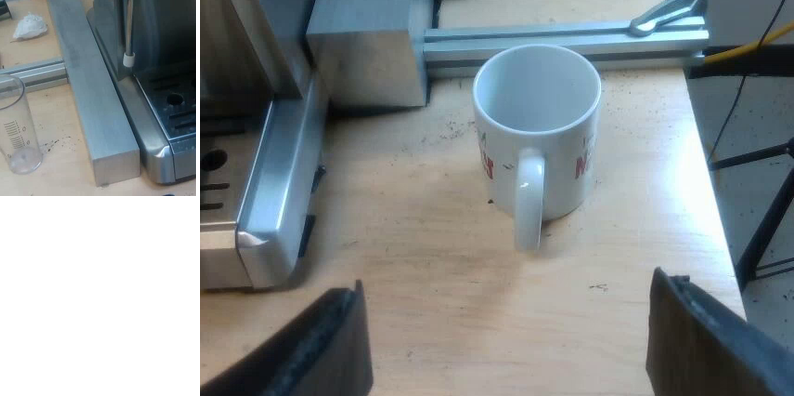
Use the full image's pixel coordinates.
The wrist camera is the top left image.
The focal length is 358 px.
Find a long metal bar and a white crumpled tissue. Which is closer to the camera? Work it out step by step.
Long metal bar: pixel (89, 99), depth ≈ 42.6 cm
White crumpled tissue: pixel (31, 26), depth ≈ 60.5 cm
Depths: 42.6 < 60.5
Closer: long metal bar
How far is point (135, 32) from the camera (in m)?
0.401
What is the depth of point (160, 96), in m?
0.411
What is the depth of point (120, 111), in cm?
40.7
